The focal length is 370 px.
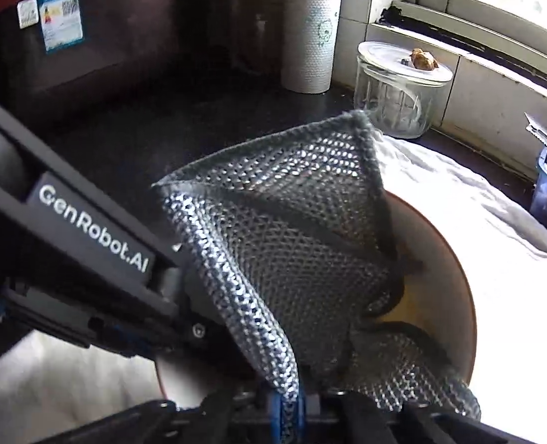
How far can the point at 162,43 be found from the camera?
0.428 m

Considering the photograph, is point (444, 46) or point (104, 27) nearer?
point (104, 27)

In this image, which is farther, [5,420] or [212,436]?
[5,420]

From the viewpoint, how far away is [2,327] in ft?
0.623

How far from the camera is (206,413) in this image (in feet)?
0.248

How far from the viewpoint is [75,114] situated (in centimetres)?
39.5

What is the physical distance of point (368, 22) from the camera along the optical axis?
43.0 centimetres

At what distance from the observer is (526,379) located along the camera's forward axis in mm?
173

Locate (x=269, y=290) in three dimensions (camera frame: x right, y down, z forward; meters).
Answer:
(-0.001, 0.021, 0.112)

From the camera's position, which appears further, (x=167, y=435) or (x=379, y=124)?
(x=379, y=124)

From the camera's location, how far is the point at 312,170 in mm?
102

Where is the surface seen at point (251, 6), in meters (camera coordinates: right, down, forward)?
(-0.034, -0.325, 0.488)

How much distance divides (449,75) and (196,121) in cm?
27.5

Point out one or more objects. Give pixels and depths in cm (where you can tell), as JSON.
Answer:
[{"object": "bowl", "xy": [442, 283]}, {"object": "paper towel roll", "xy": [312, 29], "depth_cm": 41.5}, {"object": "lidded glass jar", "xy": [397, 89]}, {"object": "window sill", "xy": [511, 83]}, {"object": "grey mesh scrubbing cloth", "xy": [281, 243]}]

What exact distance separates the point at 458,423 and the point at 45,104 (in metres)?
0.449

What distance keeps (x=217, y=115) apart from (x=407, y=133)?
0.209 m

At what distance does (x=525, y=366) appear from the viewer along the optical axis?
18.0cm

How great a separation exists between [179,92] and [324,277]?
426 millimetres
